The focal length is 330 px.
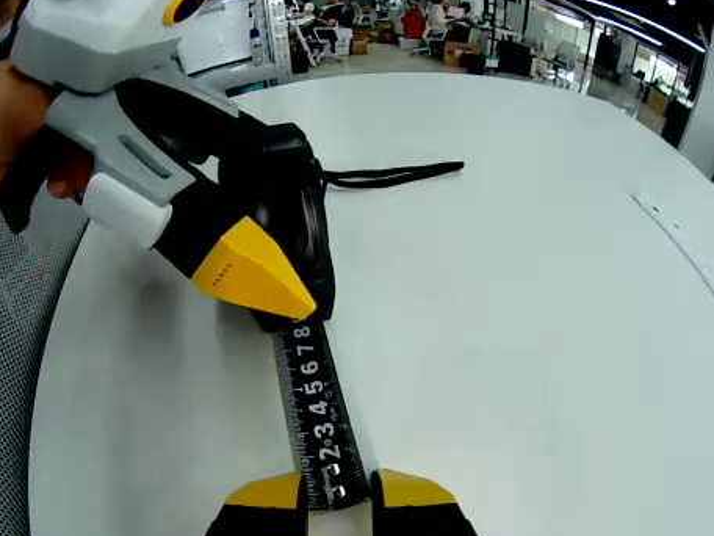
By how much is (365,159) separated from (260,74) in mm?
820

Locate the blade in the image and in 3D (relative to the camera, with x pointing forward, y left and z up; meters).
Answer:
(313,409), at (0.121, 0.017, -0.056)

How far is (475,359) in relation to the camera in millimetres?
149

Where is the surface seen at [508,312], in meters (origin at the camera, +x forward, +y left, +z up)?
(0.168, -0.084, -0.022)

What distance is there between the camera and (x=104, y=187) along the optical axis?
3.36 inches

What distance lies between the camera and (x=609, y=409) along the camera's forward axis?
0.124 metres

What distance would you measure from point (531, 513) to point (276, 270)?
145 millimetres

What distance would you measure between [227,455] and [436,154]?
0.947 ft

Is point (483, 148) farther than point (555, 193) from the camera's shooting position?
Yes

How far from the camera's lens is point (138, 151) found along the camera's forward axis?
98 millimetres

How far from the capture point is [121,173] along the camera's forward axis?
88 mm

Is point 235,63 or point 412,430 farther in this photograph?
point 235,63

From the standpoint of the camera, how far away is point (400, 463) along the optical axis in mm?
116

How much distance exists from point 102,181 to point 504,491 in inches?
7.59

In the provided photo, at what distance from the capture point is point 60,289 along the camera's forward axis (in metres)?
0.202

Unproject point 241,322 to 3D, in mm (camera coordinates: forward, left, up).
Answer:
(167, 61, -28)

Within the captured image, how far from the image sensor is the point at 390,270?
0.623 ft

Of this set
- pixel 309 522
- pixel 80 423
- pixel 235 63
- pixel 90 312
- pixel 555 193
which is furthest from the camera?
pixel 235 63
